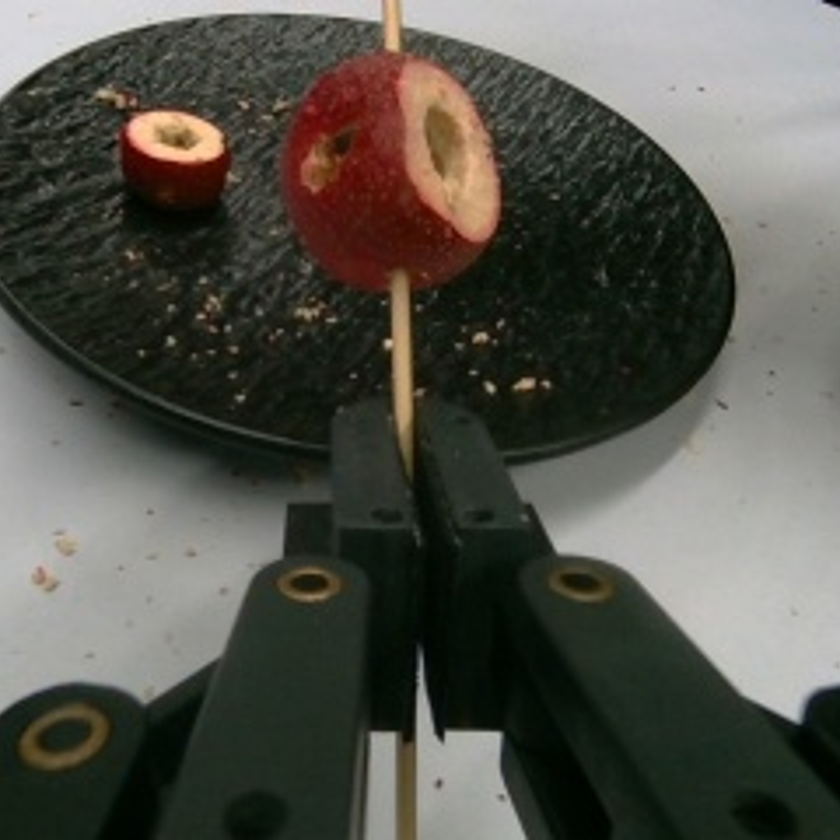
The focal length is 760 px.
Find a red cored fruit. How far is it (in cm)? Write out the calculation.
Location: (390, 187)
Opposite edges: (390, 54), (390, 278)
Apparent size = 278 − 54 = 224 px
Physical size ≈ 2.5 cm
Depth = focal length × physical size / apparent size = 760 × 2.5 / 224 = 8.5 cm
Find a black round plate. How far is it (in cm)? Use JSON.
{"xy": [183, 306], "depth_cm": 18.1}
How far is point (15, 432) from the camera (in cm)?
16.7
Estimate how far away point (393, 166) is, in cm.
8.2
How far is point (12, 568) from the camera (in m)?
0.146
